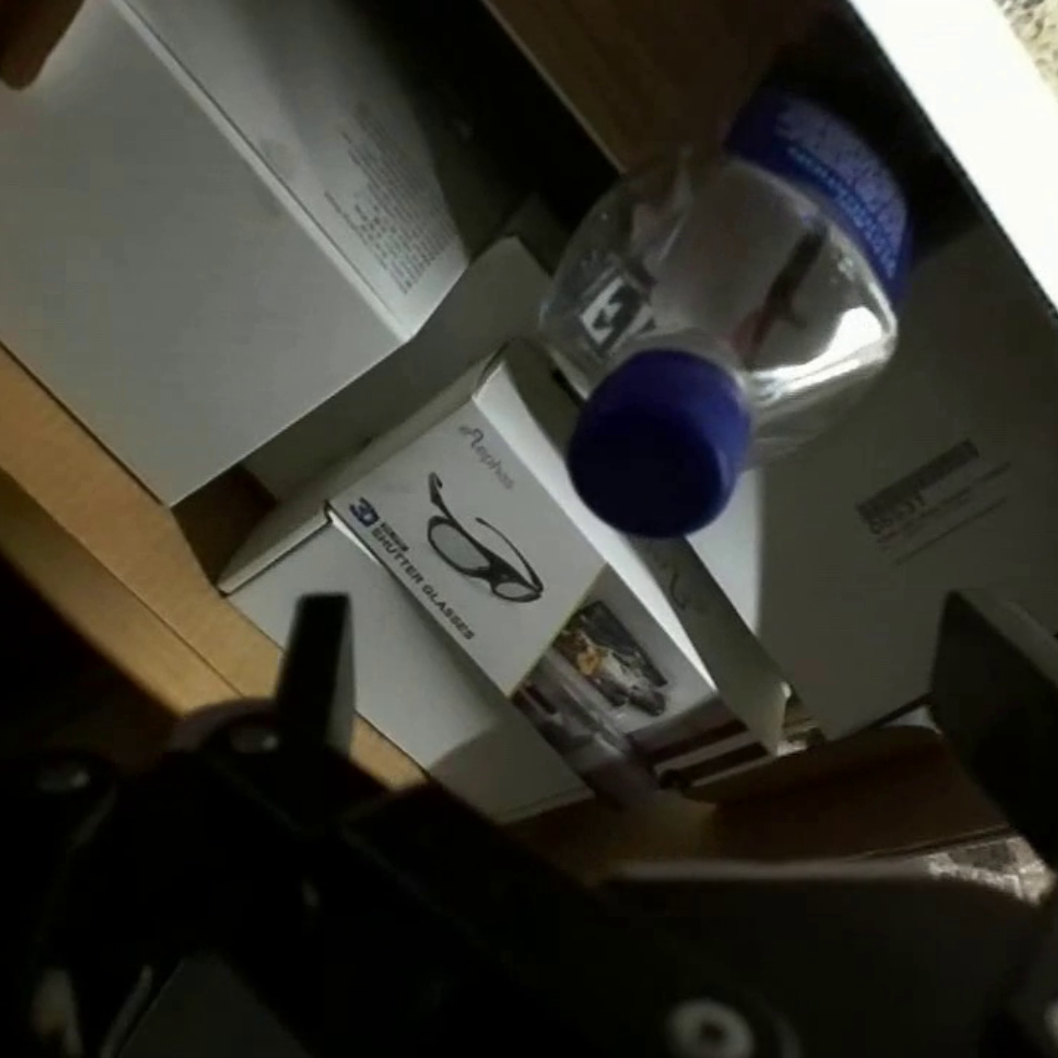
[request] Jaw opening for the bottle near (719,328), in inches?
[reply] ~2.7 inches
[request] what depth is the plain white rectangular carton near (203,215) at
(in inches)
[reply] ~13.4 inches
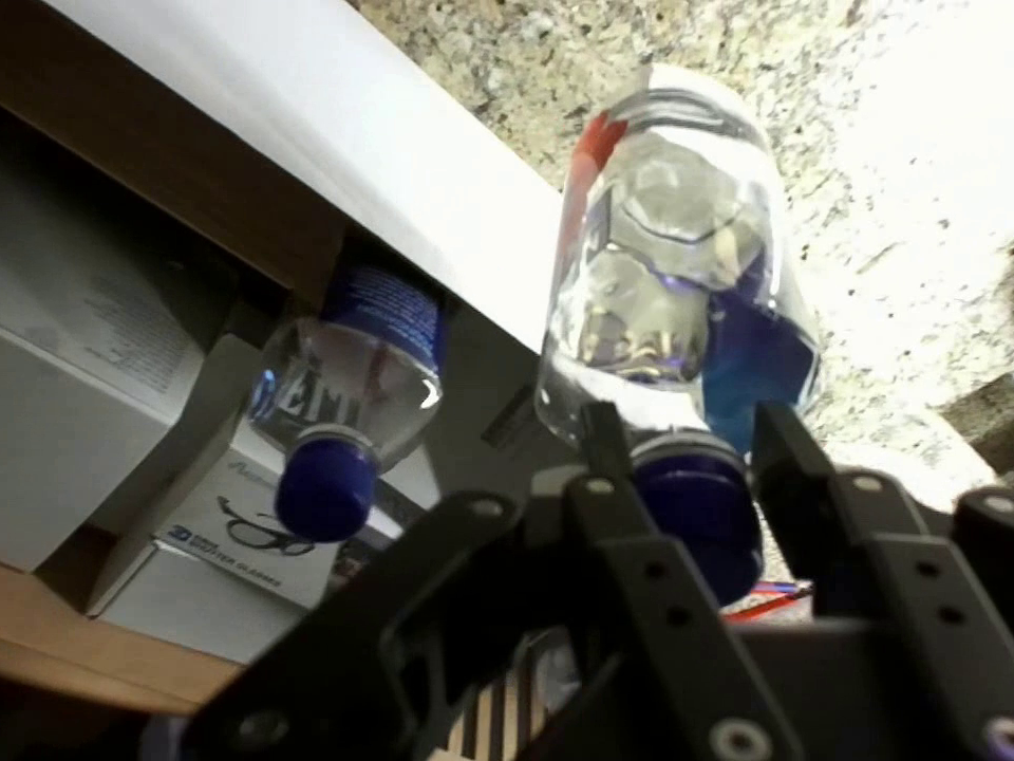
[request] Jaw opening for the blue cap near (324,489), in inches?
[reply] ~1.2 inches
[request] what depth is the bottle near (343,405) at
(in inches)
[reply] ~10.6 inches
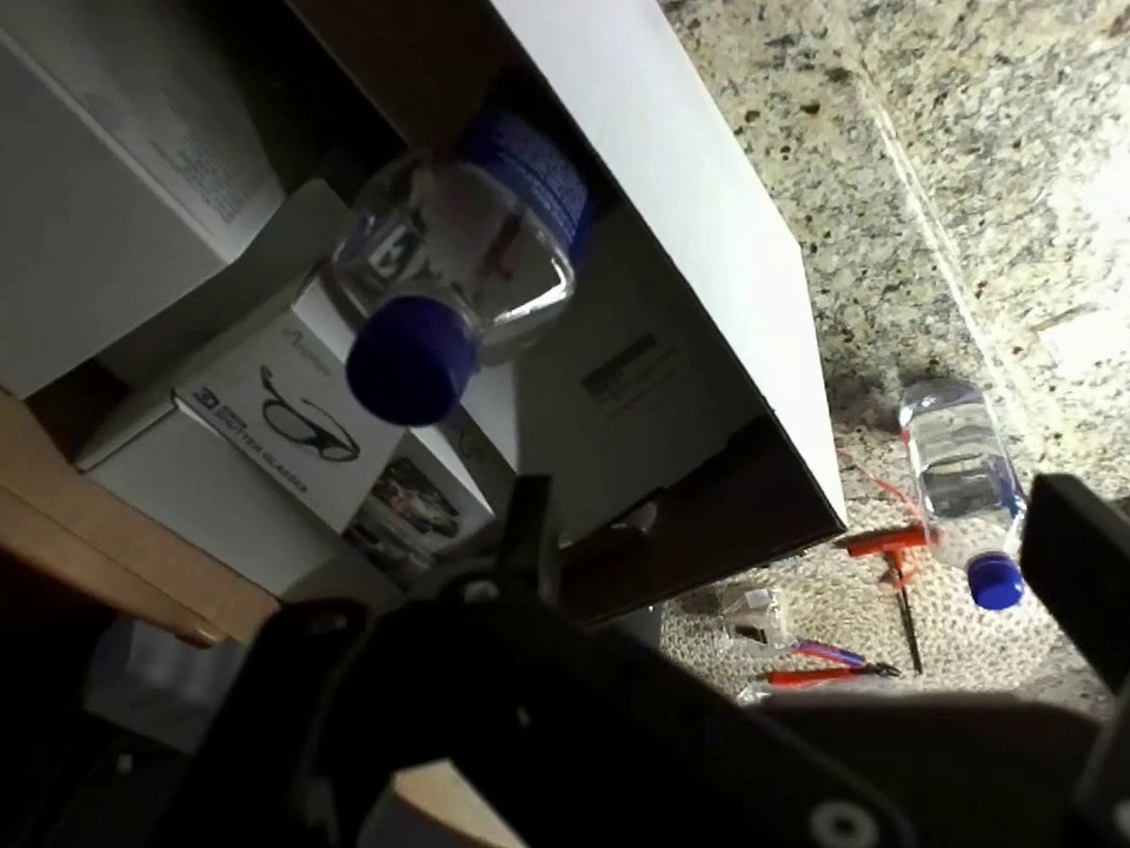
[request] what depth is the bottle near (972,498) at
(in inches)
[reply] ~22.5 inches
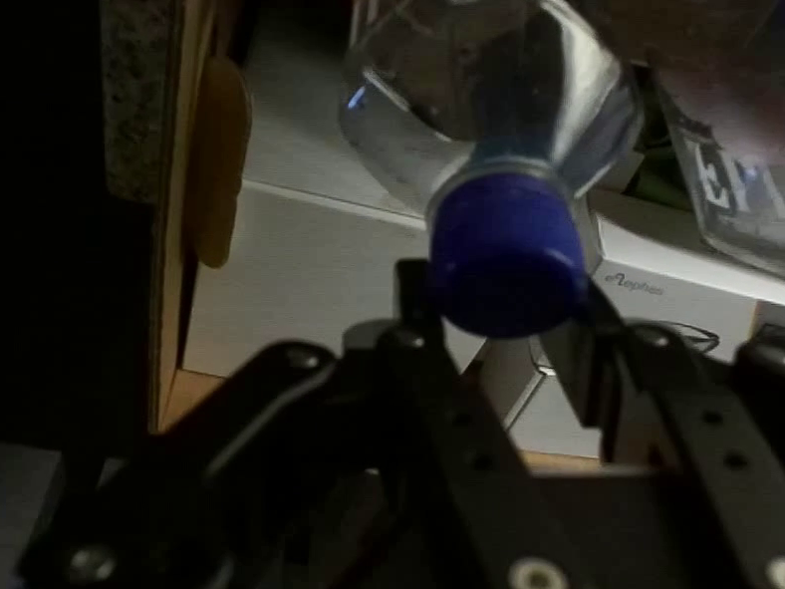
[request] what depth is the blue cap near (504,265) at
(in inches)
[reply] ~5.9 inches
